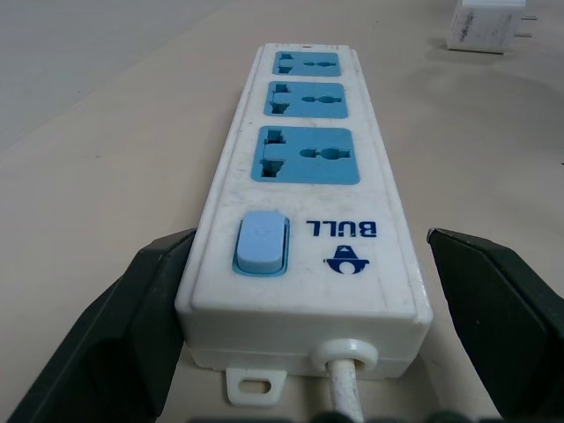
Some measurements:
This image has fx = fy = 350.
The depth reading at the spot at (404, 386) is 0.091 metres.
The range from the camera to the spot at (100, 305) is 0.064 metres.
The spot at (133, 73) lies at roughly 0.233 metres from the camera.
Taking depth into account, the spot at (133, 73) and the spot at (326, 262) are 0.217 metres apart.
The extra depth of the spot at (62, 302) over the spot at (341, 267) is 0.028 metres.
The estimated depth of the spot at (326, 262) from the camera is 0.079 metres.
